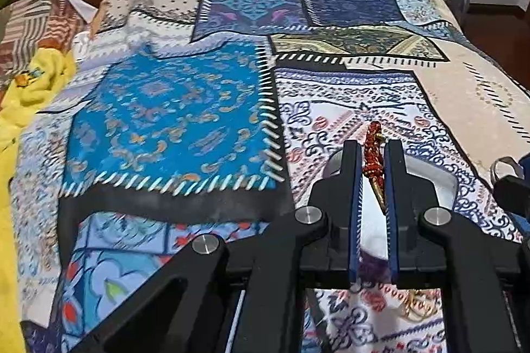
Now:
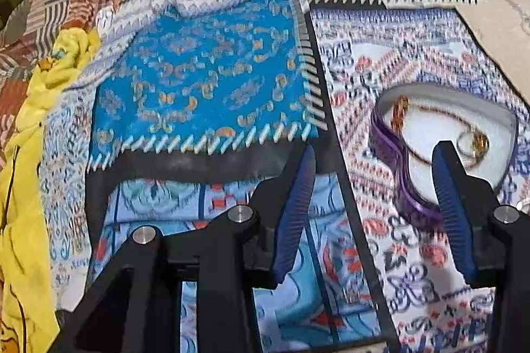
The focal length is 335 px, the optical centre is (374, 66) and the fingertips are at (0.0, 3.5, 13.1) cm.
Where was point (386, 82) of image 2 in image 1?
[340, 142]
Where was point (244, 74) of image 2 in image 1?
[210, 123]
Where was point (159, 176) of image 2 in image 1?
[128, 211]
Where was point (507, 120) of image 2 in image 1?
[450, 182]
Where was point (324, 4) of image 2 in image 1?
[288, 61]
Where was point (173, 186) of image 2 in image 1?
[141, 222]
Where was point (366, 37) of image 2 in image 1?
[325, 97]
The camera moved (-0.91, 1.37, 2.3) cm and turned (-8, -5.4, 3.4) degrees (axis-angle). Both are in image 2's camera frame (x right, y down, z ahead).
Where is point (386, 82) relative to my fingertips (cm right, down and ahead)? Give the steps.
Same point in image 1: (340, 142)
Lens distortion: too large to triangulate
Depth by eye ≈ 27.2 cm
Right of the camera = (x - centre x) · depth / focal length = (386 - 374) · 27.2 / 335 = 1.0 cm
Down from the camera = (y - centre y) · depth / focal length = (82 - 66) · 27.2 / 335 = 1.3 cm
From the fingertips = (right, down, depth) - fingertips = (1.0, 1.3, 27.2) - (0.0, 3.5, 13.1) = (1.0, -2.2, 14.1) cm
If I closed now, would that point be between the fingertips? no
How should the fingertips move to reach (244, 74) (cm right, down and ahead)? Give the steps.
Same point in image 1: (210, 123)
Lens distortion: too large to triangulate
Depth by eye ≈ 28.1 cm
Right of the camera ≈ -11.5 cm
Down from the camera ≈ 0.7 cm
From the fingertips = (right, down, depth) - fingertips = (-11.5, 0.7, 28.1) - (0.0, 3.5, 13.1) = (-11.5, -2.8, 15.0) cm
If I closed now, would that point be between the fingertips? no
